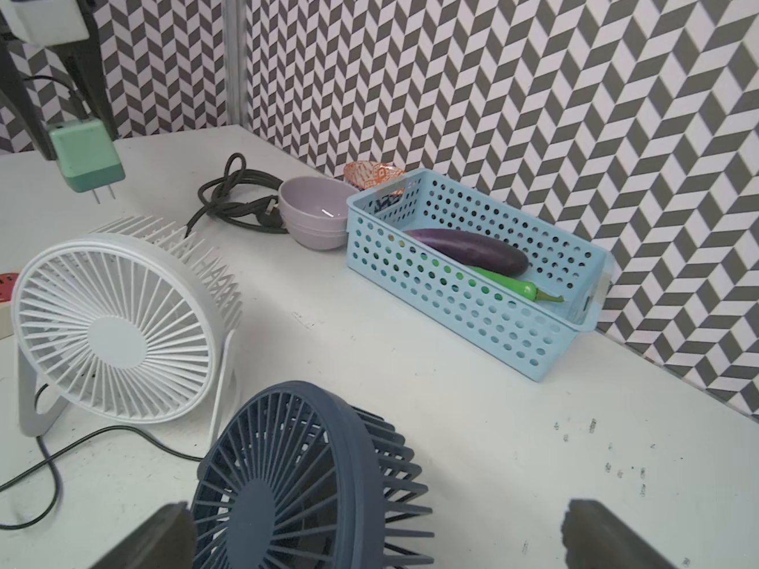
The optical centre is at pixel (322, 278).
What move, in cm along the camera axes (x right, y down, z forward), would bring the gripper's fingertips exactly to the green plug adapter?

(-22.1, -15.0, 22.5)

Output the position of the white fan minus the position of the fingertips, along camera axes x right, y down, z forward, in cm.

(-14.5, -4.6, 14.8)

